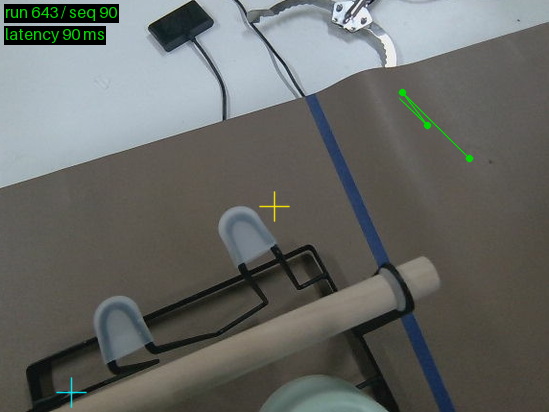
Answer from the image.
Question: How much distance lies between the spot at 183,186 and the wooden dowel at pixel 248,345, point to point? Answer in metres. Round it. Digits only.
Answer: 0.24

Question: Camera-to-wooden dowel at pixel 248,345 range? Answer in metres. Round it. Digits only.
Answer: 0.16

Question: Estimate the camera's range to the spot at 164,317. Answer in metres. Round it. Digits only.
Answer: 0.34

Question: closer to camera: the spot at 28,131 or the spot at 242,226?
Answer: spot at 242,226

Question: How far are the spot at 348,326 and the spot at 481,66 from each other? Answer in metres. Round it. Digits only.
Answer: 0.34

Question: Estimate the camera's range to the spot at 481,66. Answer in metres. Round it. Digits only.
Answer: 0.41

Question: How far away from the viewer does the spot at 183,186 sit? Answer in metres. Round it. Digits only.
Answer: 0.38

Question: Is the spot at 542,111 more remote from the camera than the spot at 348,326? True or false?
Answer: true

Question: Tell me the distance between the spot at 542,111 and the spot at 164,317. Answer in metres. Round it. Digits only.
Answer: 0.36

